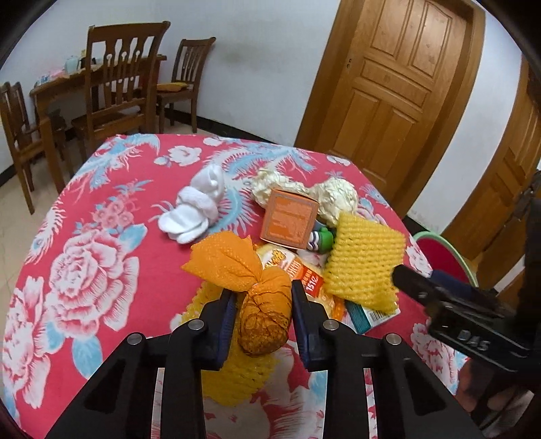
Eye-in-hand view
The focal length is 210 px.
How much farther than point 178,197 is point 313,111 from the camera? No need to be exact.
approx. 41 inches
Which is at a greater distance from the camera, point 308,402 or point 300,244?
point 300,244
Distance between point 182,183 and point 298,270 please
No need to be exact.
approx. 8 inches
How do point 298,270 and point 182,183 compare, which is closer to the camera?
point 298,270
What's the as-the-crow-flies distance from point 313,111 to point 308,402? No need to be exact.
approx. 59 inches
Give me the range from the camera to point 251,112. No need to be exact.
approx. 58 inches
